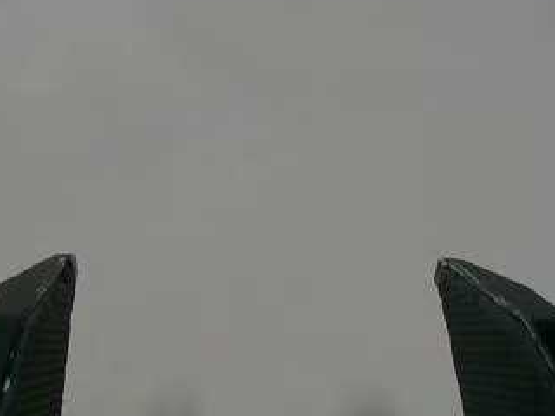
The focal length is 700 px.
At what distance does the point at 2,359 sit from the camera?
7.5cm

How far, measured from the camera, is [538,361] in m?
0.084

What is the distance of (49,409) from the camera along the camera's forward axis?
0.284 feet

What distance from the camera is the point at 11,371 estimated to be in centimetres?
7.4

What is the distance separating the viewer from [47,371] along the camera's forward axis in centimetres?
8.7

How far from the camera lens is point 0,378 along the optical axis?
0.240ft
